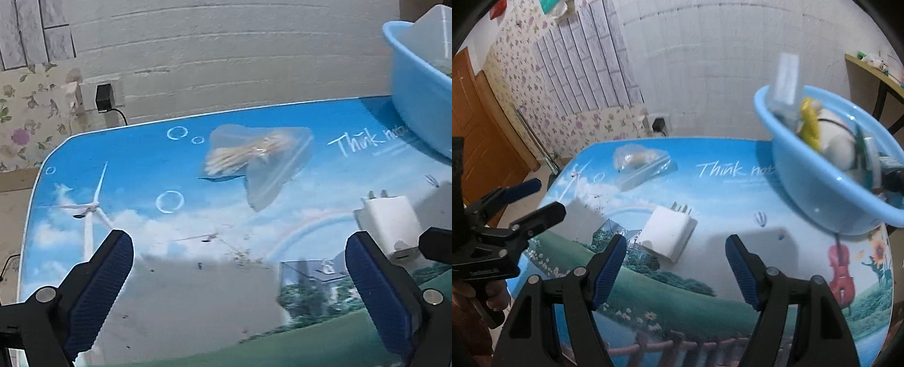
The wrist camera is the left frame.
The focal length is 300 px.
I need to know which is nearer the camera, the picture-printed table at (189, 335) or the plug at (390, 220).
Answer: The picture-printed table.
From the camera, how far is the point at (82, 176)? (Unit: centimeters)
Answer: Approx. 23 cm.
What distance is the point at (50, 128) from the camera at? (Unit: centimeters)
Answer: Approx. 73 cm.
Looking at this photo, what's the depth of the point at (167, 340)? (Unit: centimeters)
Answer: Approx. 15 cm.
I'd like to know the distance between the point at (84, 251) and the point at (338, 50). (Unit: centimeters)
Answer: Approx. 84 cm.
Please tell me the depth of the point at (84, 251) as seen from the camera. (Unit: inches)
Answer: Approx. 7 in.
